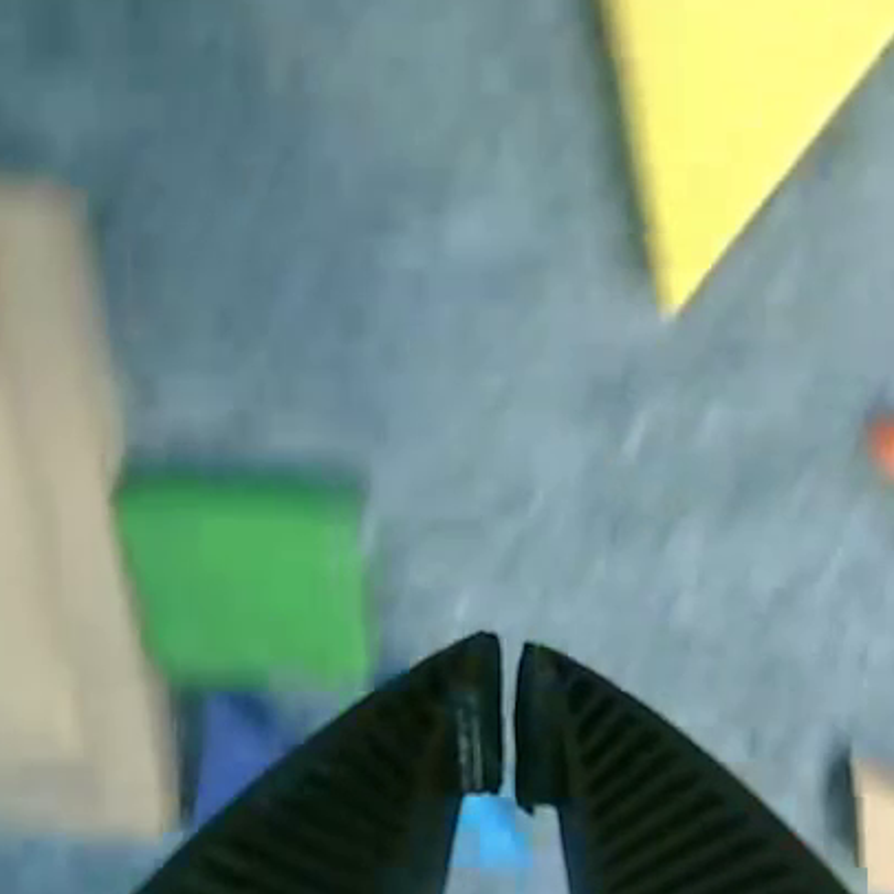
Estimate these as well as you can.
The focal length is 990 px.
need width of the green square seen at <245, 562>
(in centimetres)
3.6 cm or so.
